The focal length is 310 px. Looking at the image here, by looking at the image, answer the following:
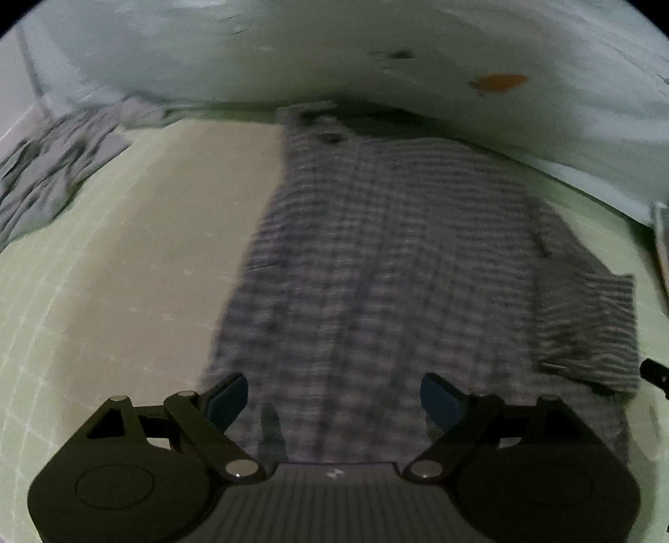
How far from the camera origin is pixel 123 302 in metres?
0.232

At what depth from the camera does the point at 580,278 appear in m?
0.285

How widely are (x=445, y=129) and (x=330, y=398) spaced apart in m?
0.419

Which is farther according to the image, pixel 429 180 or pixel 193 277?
pixel 429 180

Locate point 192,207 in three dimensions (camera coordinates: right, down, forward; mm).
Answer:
(-155, -101, 301)

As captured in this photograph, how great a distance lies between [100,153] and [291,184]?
35.8cm

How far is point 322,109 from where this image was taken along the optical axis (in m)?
0.357

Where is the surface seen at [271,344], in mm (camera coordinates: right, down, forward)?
(-42, 29, 197)

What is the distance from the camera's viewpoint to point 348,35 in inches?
10.57

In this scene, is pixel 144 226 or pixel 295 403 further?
pixel 144 226

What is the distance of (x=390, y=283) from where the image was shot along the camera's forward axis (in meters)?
0.215

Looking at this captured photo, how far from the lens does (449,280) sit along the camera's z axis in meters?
0.230

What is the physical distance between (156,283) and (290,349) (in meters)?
0.151

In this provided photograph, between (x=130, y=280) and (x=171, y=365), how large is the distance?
0.334 feet

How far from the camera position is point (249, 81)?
36.2 cm

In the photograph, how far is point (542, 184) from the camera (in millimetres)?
433

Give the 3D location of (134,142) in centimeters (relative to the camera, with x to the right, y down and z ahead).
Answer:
(-32.5, -25.5, 37.6)

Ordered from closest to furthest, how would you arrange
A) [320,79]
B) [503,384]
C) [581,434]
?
[581,434], [503,384], [320,79]

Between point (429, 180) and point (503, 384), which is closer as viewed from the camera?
point (503, 384)

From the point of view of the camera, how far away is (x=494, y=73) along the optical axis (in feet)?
0.874

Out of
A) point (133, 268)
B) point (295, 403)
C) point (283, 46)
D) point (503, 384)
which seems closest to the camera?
point (295, 403)

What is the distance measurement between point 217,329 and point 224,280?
0.047 metres

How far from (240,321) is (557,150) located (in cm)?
50.9
